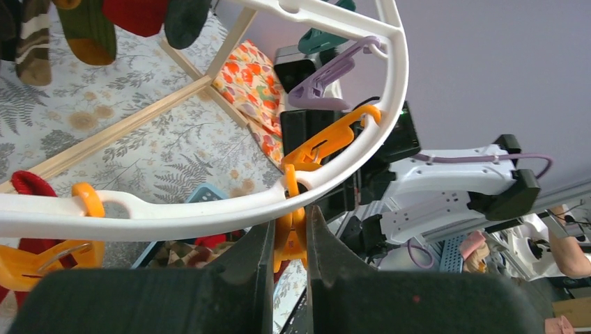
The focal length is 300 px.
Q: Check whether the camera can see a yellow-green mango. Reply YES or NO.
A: NO
Q: What's the distance to the surface at 505,136 from the camera position? [inches] No need to be exact. Answer in a sentence.
A: Seen from the camera, the surface at 505,136 lies at a depth of 17 in.
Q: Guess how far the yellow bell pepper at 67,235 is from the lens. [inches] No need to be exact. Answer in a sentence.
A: I don't see the yellow bell pepper anywhere in the frame.
Q: Tell me which of the surface at 364,295 and the surface at 256,110 is more distant from the lens. Answer in a sentence.
A: Of the surface at 364,295 and the surface at 256,110, the one sitting further away is the surface at 256,110.
